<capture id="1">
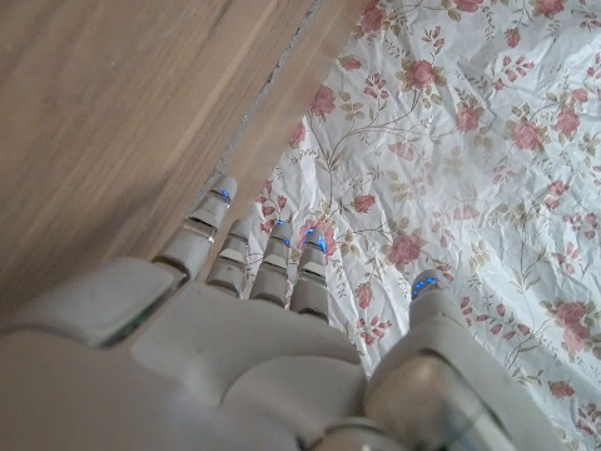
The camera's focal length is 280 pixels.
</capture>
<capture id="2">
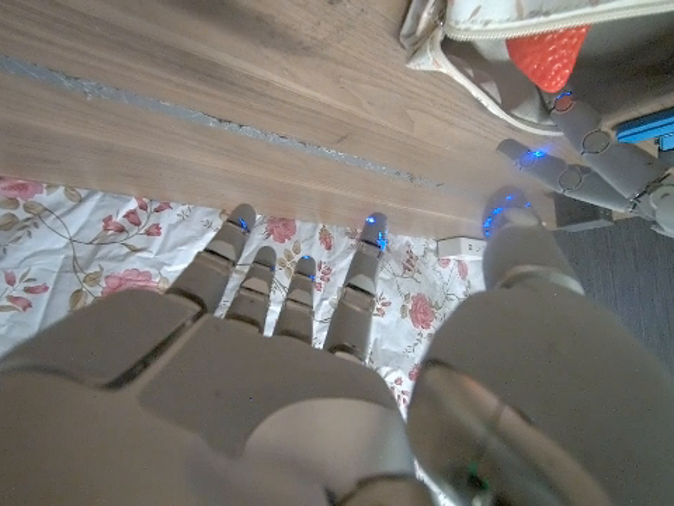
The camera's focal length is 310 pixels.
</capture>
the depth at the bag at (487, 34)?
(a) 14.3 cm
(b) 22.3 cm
(a)
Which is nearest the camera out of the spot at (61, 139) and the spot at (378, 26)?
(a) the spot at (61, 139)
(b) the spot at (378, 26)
(b)
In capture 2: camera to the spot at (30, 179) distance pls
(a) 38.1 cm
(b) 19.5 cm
(a)
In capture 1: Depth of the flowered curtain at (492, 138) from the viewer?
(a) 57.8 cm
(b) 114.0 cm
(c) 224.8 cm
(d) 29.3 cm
(a)
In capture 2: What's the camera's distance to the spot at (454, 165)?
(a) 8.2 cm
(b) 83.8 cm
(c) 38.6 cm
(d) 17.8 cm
(c)
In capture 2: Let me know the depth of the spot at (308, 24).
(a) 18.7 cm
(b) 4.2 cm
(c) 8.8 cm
(a)
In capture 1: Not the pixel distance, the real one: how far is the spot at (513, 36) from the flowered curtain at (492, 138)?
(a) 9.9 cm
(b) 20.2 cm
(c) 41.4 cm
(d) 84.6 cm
(b)
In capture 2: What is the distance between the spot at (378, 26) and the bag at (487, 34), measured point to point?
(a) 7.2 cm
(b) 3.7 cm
(a)
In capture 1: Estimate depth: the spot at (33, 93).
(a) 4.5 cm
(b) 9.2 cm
(b)
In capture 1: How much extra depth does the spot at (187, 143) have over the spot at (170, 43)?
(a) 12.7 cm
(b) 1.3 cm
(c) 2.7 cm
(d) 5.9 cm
(d)
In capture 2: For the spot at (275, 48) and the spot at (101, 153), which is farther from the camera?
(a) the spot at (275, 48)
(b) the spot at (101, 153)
(b)
